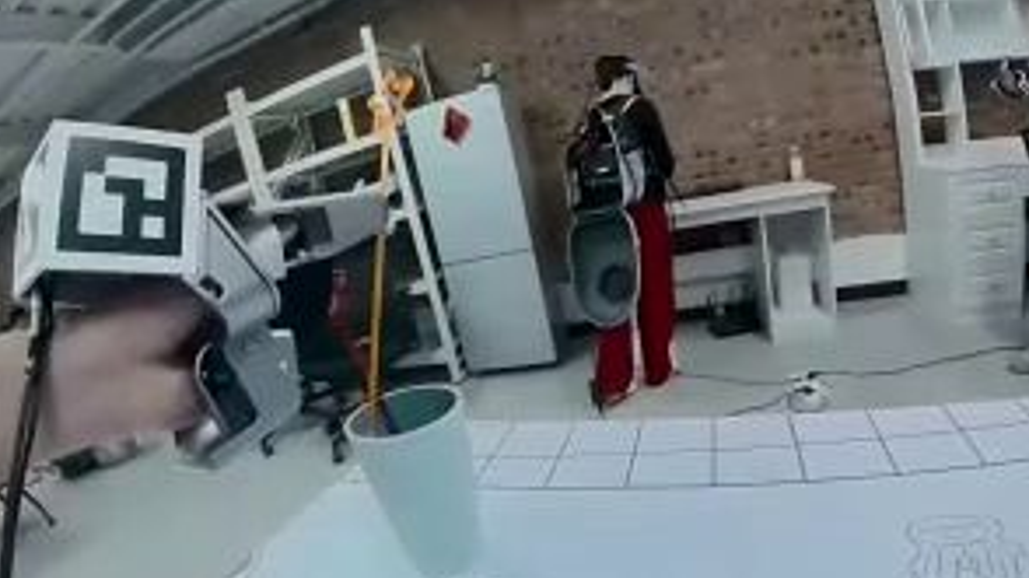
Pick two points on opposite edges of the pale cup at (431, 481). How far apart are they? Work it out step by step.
Real span ≈ 6.7 cm
Edge pixels: (375, 491), (475, 474)
Apparent span = √((475 − 375)² + (491 − 474)²) = 101 px
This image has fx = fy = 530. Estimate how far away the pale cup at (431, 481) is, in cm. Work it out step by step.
Depth = focal length × real span ÷ apparent span = 530 × 6.7 ÷ 101 = 35.2 cm
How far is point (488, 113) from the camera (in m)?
2.568
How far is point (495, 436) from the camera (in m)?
0.549
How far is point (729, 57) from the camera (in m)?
2.581
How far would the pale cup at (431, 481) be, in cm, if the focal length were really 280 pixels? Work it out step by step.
Depth = focal length × real span ÷ apparent span = 280 × 6.7 ÷ 101 = 18.6 cm
